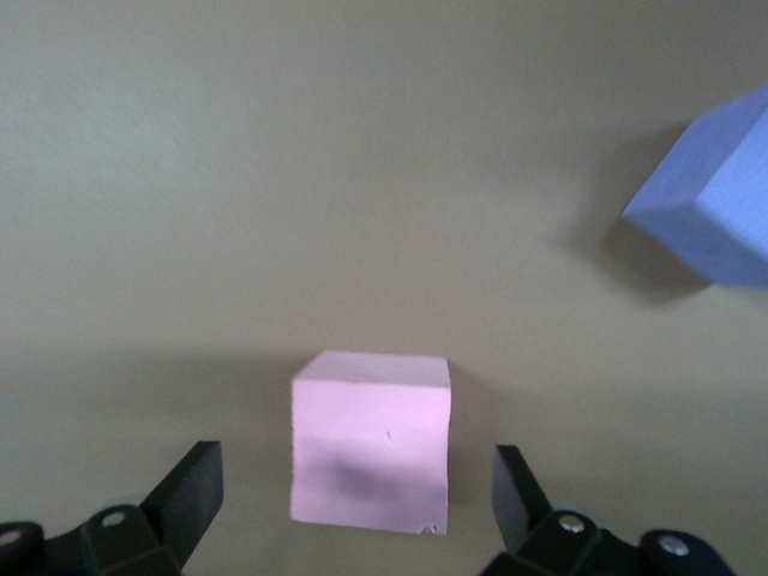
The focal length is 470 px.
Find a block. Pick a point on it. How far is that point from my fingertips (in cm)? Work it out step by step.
Where the fingertips would meet: pixel (358, 469), depth ~ 16.4 cm
Block: pixel (372, 413), depth ~ 18.3 cm
Ahead = object depth - fingertip depth = 18.3 - 16.4 = 1.9 cm
Right of the fingertips ~ 0.4 cm
Down from the fingertips ~ -1.5 cm
Straight-line distance = sqrt(ahead**2 + right**2 + down**2) = sqrt(1.9**2 + 0.4**2 + (-1.5)**2) = 2.5 cm
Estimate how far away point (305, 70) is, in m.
0.24
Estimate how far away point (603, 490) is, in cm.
24.0
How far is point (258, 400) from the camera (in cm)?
24.9
